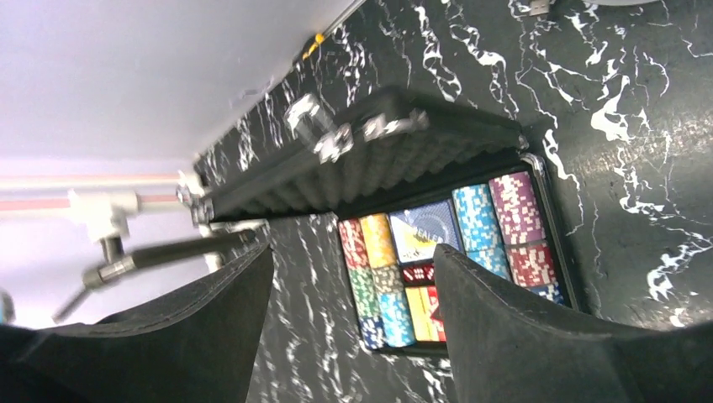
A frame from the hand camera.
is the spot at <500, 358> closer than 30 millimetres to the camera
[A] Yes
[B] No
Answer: B
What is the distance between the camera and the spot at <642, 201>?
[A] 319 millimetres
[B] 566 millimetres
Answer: A
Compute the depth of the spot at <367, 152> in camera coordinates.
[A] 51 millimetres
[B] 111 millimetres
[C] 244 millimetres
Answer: C
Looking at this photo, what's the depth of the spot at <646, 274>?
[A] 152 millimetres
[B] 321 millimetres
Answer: B
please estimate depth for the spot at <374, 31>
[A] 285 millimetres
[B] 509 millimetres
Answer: B
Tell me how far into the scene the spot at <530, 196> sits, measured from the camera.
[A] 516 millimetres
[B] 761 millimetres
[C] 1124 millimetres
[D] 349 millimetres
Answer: D
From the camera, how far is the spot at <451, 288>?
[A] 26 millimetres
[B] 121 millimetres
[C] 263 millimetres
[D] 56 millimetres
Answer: B
